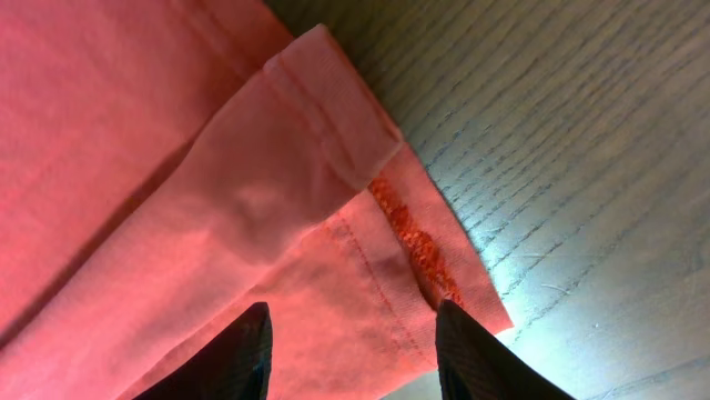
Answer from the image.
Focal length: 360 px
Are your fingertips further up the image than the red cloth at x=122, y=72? No.
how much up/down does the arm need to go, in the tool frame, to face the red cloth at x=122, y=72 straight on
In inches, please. Move 2.4 inches up.
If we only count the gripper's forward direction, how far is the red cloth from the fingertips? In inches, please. About 1.3 inches, forward only.
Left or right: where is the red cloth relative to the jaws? left
